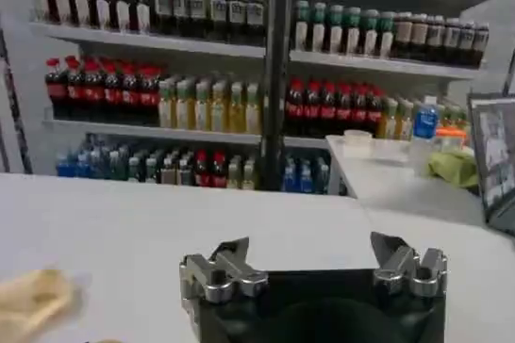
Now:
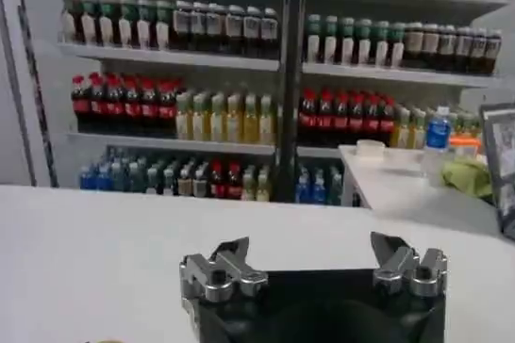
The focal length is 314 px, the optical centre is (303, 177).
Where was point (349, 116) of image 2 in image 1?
[337, 106]
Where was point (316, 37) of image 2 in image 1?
[304, 24]
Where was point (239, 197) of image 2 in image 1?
[224, 186]
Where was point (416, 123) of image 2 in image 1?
[403, 115]
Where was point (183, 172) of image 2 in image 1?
[166, 162]
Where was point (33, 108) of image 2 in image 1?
[4, 92]
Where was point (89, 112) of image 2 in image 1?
[65, 97]
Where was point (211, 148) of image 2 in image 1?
[196, 137]
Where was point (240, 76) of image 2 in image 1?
[225, 63]
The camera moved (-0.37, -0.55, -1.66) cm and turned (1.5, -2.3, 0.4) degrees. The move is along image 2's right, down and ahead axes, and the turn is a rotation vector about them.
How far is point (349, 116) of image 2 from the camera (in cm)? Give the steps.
In image 1: (337, 106)
Lens distortion: small
Corrected for the turn = (337, 106) rotated by (-1.5, 2.3, -0.4) degrees = (349, 114)
Disparity in y = 114 - 116 = -2 px, too small to triangulate
Depth ≈ 139.8 cm
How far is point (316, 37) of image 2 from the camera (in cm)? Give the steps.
In image 1: (304, 24)
Lens distortion: small
Corrected for the turn = (304, 24) rotated by (-1.5, 2.3, -0.4) degrees = (315, 34)
Disparity in y = 34 - 37 = -3 px, too small to triangulate
Depth ≈ 130.8 cm
